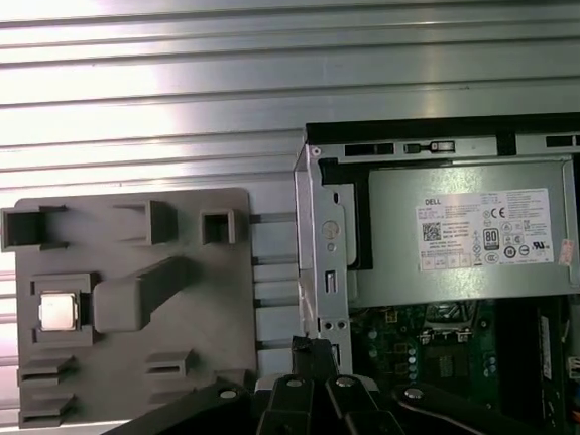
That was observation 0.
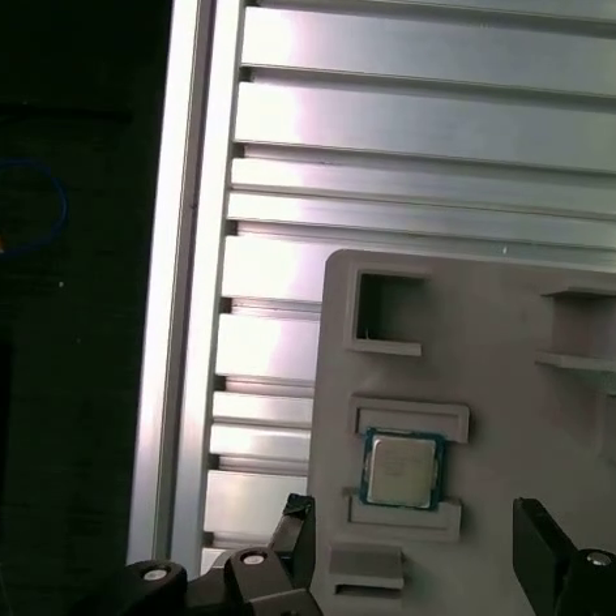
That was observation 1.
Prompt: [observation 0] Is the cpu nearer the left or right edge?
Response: left

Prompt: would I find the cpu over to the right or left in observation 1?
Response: right

